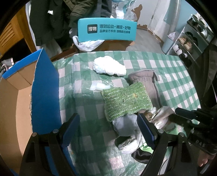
larger camera distance the green glitter cloth near (125, 97) or the blue box near (46, 88)	green glitter cloth
range to the white cloth near (108, 66) (cm)	21.7
the grey glove near (147, 80) z distance from camera (cm)	20.2
